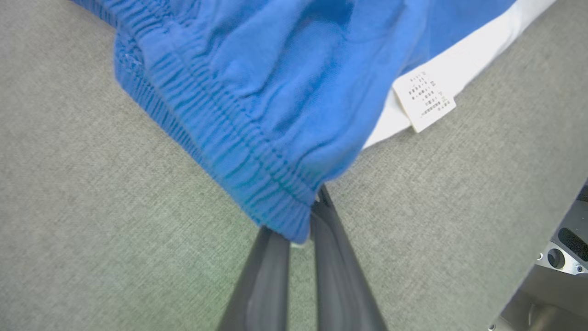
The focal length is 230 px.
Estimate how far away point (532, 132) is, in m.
0.11
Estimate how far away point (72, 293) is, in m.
0.10
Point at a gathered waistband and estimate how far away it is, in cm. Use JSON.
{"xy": [220, 137], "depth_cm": 8.5}
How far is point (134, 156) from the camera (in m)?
0.11
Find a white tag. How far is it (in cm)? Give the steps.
Location: (425, 98)
Edge pixels: (408, 73), (438, 119)
Apparent size = √((438 − 408)² + (119 − 73)²) = 55 px
Real size ≈ 2.7 cm
Depth = focal length × real size ÷ apparent size = 230 × 2.7 ÷ 55 = 11.3 cm
